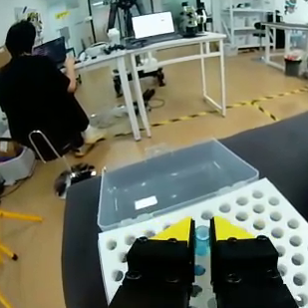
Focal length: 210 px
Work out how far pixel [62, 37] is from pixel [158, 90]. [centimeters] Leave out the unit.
149.9
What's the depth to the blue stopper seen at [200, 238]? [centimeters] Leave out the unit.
10.7
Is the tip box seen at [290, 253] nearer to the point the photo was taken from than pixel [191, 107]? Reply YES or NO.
YES
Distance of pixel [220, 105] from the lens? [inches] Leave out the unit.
80.4
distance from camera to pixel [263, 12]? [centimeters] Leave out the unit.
354.9
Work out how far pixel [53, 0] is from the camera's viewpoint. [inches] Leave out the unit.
155.0
